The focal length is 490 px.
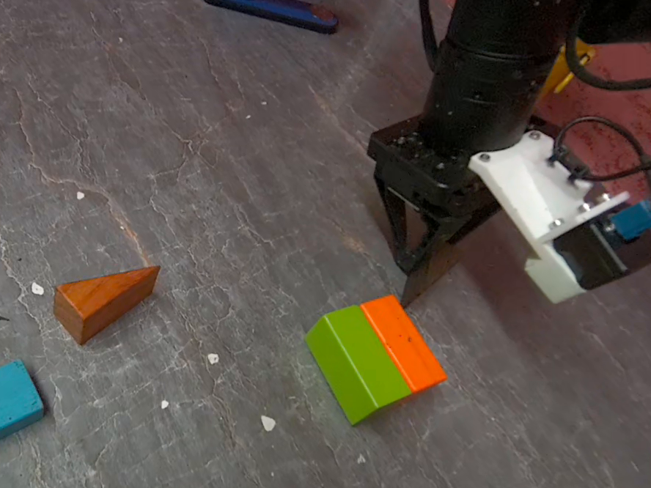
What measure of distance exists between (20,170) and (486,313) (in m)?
0.37

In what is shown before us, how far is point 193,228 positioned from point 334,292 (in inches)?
4.40

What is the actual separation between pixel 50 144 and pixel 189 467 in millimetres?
240

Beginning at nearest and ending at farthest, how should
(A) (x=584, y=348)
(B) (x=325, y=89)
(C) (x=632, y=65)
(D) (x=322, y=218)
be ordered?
(D) (x=322, y=218)
(A) (x=584, y=348)
(B) (x=325, y=89)
(C) (x=632, y=65)

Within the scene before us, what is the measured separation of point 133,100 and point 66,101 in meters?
0.06

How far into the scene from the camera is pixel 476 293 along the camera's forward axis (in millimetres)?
447

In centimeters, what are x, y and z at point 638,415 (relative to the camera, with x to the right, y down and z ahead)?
(21.9, 12.2, 44.7)

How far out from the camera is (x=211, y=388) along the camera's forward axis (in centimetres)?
28.4

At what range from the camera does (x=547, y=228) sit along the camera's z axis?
1.053 ft

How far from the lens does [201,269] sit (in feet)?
1.09

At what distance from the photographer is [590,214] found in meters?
0.31

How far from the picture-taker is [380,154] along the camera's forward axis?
1.164 feet

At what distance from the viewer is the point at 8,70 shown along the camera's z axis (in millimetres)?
354

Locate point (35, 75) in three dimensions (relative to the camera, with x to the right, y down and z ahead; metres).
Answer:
(-0.233, -0.132, 0.365)

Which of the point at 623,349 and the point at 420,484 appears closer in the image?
the point at 420,484

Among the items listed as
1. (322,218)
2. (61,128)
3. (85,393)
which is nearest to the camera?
(85,393)

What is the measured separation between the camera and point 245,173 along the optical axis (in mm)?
410

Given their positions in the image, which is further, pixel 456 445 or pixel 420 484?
pixel 456 445

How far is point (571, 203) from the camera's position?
32.0cm

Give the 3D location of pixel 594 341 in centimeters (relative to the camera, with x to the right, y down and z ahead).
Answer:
(20.2, 7.7, 47.7)

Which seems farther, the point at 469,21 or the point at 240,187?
the point at 240,187

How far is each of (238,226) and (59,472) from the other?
0.21 meters

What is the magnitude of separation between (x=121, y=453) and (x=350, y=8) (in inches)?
22.88
